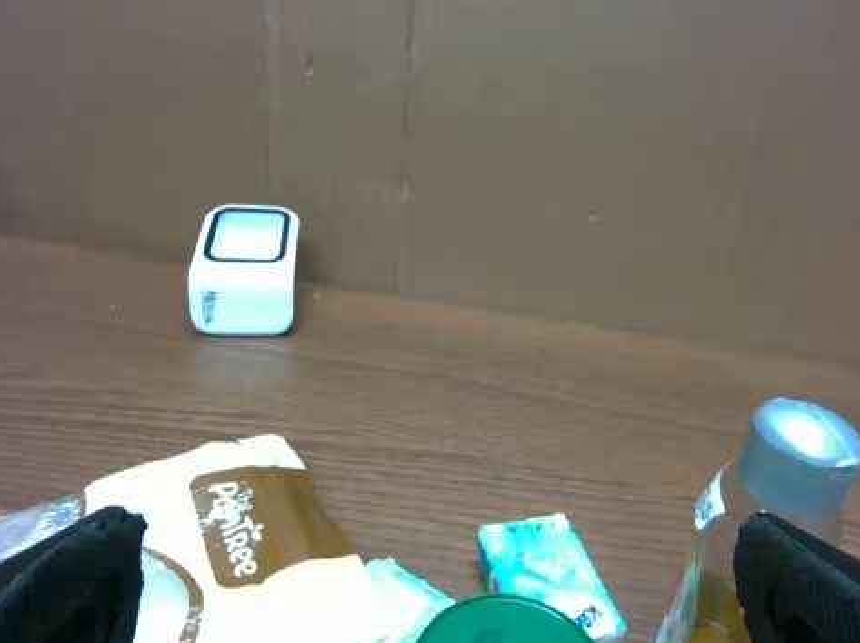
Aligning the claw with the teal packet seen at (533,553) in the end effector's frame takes 4.0cm to the right and 15.7cm down.
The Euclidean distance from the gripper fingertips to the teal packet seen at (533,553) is 22.0cm.
